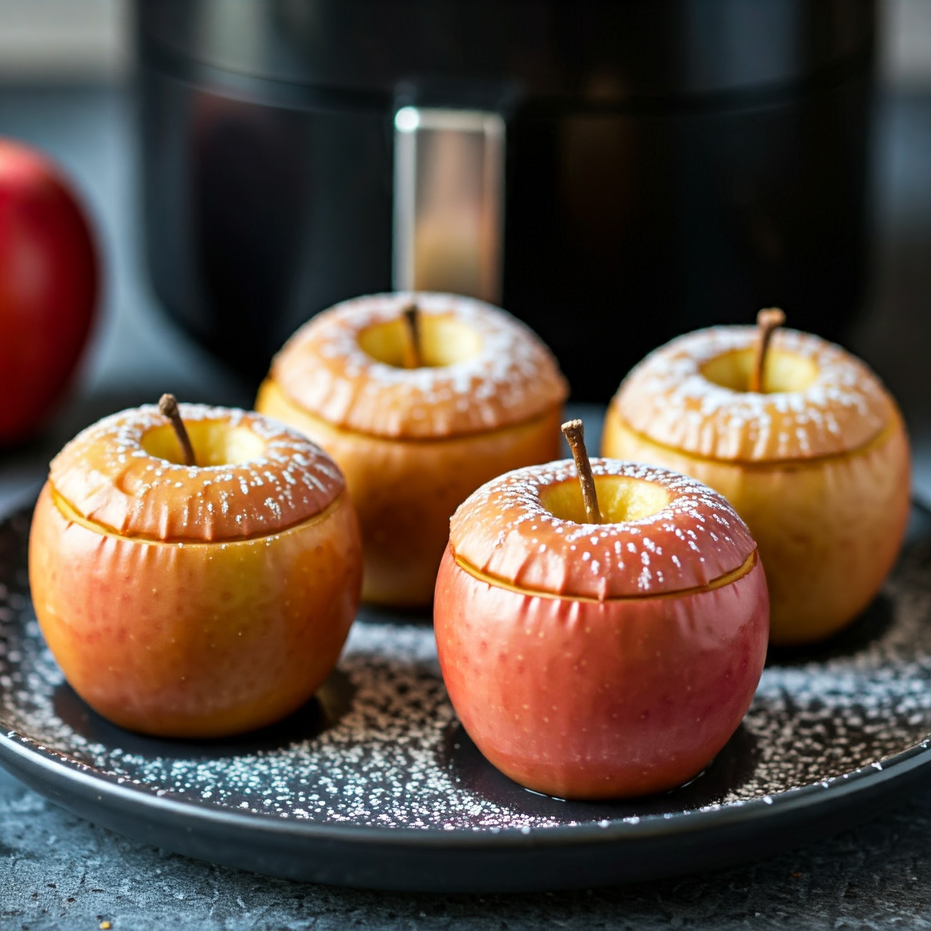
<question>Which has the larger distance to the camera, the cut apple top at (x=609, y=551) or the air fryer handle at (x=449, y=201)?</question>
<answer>The air fryer handle.</answer>
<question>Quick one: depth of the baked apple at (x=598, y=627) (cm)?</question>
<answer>49.9 cm.</answer>
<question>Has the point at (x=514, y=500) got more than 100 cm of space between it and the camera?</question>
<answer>No.</answer>
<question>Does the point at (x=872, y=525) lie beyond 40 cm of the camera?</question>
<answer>Yes.</answer>
